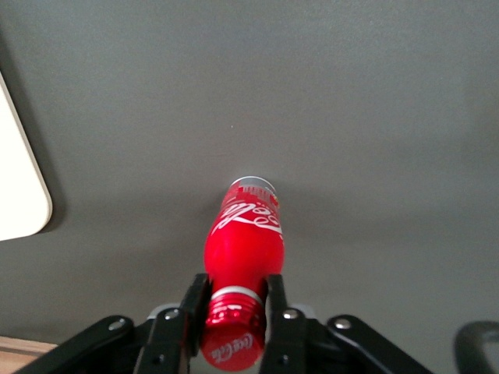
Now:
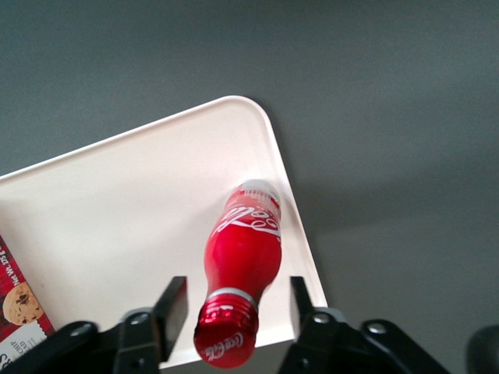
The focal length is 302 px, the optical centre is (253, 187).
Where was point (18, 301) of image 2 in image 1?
out of view
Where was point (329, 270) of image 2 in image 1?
[49, 160]
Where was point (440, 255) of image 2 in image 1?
[168, 154]
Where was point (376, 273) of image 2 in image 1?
[101, 168]
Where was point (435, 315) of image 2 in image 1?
[168, 226]
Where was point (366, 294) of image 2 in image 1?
[93, 193]
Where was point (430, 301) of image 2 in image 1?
[162, 209]
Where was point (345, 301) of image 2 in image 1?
[71, 199]
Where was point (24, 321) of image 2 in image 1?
out of view
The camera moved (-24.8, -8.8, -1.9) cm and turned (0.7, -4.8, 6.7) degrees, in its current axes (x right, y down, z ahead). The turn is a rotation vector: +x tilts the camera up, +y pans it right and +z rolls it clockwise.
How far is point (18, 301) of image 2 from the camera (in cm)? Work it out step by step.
Match in image 1: out of view, so can't triangulate
Depth by eye ≈ 31.9 cm
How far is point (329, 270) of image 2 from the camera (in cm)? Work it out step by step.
Match in image 1: (49, 160)
Lens distortion: small
Corrected for the turn = (49, 160) rotated by (-0.7, 4.8, -6.7) degrees = (83, 186)
Disparity in x = 83 - 329 = -246 px
Pixels from centre = 83 - 253 = -170 px
Depth = (focal length · move right - pixels from centre · move ahead) / disparity = (302 · (-24.8) - (-170) · (-1.9)) / (-246) = (-7489.6 - 323) / (-246) = -7812.6 / (-246) = 31.8 cm
